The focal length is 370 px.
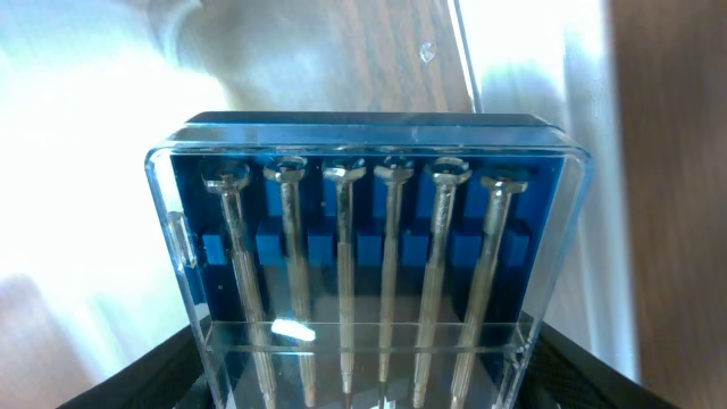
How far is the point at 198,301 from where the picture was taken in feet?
0.234

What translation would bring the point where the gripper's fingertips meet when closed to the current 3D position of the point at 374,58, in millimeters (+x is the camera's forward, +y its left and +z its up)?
(103, -8, 113)

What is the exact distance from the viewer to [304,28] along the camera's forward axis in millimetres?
195

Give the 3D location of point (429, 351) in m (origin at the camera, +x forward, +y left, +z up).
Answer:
(0.080, -0.015, -0.033)

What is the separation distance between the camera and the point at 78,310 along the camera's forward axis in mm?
244

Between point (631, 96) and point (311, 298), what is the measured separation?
0.710ft

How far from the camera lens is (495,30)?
7.59 inches

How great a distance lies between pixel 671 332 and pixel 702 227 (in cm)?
7.3

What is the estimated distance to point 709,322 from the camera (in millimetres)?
239

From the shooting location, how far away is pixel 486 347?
0.078m

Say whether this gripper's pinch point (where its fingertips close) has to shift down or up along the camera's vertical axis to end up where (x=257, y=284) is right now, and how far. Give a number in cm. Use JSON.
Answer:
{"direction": "up", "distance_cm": 1.8}

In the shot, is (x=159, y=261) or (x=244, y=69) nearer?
(x=244, y=69)

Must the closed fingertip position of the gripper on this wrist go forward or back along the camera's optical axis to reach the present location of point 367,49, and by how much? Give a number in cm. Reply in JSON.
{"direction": "forward", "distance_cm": 10.2}

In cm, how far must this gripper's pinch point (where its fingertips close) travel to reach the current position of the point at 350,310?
2.1

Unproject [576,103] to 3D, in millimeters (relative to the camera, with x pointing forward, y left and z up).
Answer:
(202, -119, 55)

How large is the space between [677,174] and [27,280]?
1.340ft

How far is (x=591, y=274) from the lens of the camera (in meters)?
0.230

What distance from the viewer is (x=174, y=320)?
245mm

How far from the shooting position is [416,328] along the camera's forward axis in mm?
79

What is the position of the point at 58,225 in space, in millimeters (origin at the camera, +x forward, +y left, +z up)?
(228, 188, -14)

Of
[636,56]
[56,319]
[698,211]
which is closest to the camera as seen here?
[636,56]

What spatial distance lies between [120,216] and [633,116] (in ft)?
1.004

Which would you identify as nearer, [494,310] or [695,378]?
[494,310]

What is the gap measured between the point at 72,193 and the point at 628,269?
348 mm

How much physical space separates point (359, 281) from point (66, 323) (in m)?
0.271

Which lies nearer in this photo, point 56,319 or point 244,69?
point 244,69

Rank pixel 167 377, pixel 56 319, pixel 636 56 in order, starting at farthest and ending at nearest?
pixel 56 319, pixel 636 56, pixel 167 377
